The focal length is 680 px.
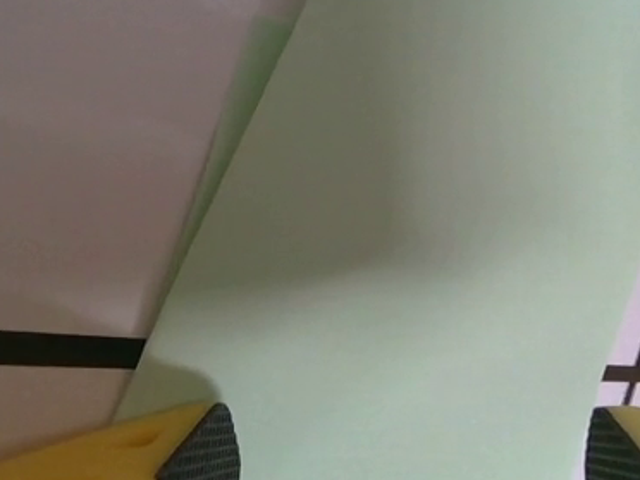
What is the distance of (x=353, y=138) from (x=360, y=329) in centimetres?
3.0

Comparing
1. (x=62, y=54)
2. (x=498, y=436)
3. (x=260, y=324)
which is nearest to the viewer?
(x=62, y=54)

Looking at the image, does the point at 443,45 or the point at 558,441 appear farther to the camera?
the point at 558,441

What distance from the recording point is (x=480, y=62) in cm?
10.6

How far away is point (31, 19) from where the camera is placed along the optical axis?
0.072 meters

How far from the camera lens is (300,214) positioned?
3.78 inches

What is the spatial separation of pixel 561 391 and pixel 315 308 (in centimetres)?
7.0

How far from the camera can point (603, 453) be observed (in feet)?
0.291

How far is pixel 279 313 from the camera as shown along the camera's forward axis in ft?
0.324

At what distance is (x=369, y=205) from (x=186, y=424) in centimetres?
3.9

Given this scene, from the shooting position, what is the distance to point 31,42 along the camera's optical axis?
0.239ft

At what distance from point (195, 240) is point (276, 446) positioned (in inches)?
1.42

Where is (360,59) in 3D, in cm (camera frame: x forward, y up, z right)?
(9.4, 2.5, 0.6)

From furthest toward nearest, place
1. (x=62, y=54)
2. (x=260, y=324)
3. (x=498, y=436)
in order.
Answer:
1. (x=498, y=436)
2. (x=260, y=324)
3. (x=62, y=54)

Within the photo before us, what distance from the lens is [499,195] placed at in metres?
0.116

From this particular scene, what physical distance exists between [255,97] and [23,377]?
0.042m

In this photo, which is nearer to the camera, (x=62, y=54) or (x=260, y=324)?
(x=62, y=54)

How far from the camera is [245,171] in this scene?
9.0 centimetres

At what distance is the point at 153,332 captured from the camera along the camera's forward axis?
8.9cm

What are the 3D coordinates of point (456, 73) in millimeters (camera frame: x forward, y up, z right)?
(104, 26, 21)

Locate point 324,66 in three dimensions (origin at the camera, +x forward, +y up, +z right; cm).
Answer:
(9.1, 2.4, 0.1)

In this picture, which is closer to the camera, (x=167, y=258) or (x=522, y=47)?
(x=167, y=258)

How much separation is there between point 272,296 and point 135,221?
0.023 meters
